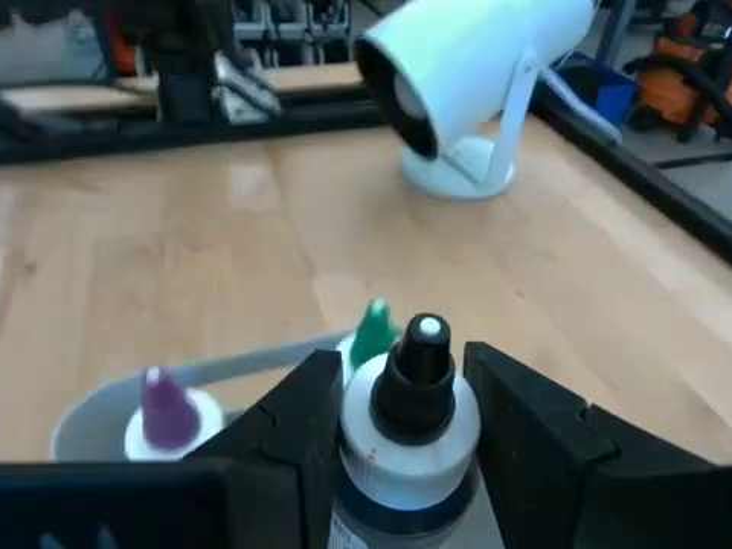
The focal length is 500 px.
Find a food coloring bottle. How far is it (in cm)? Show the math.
Pixel: (410, 400)
Edges: (342, 427), (477, 440)
Span in the image = sqrt((477 - 342)**2 + (440 - 427)**2) = 136 px
Physical span ~ 2.4 cm
Distance from the camera = focal length * physical span / span in the image = 500 * 2.4 / 136 = 8.8 cm
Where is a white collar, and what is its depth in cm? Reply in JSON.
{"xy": [403, 447], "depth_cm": 8.7}
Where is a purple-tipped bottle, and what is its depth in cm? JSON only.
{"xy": [163, 410], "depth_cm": 12.5}
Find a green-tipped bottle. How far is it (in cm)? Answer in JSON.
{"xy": [372, 327], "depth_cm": 14.3}
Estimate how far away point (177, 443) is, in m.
0.130
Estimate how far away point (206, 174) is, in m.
0.434
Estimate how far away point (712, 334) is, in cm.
31.1
